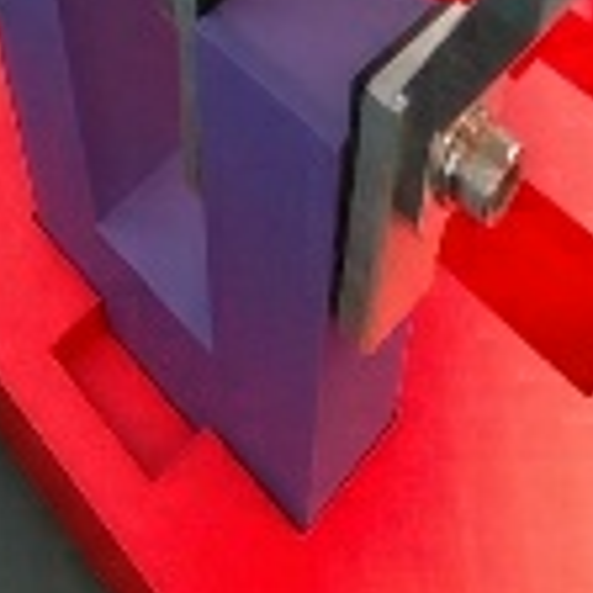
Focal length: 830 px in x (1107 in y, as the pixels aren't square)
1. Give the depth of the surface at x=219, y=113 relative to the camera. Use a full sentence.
The distance between the camera and the surface at x=219, y=113 comes out to 0.138 metres.
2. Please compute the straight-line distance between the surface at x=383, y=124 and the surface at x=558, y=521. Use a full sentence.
Taking depth into account, the surface at x=383, y=124 and the surface at x=558, y=521 are 0.103 metres apart.
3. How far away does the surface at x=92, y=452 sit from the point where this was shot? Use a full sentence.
The surface at x=92, y=452 appears at a camera distance of 0.192 metres.
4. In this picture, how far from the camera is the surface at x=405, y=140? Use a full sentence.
The depth of the surface at x=405, y=140 is 0.113 metres.
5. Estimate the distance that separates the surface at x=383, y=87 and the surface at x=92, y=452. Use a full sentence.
Taking depth into account, the surface at x=383, y=87 and the surface at x=92, y=452 are 0.110 metres apart.
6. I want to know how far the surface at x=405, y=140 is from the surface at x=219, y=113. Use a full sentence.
The 3D distance between the surface at x=405, y=140 and the surface at x=219, y=113 comes to 0.037 metres.
